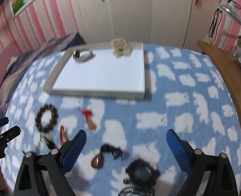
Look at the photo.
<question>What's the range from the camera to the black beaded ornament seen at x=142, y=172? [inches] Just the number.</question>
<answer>7</answer>
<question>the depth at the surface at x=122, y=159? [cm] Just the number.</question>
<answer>19</answer>
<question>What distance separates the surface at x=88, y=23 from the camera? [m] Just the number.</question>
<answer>0.88</answer>
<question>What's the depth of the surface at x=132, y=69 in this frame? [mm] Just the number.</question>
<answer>331</answer>
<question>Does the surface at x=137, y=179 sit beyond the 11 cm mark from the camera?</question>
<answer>Yep</answer>
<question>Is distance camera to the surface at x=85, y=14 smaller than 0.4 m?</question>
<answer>Nope</answer>
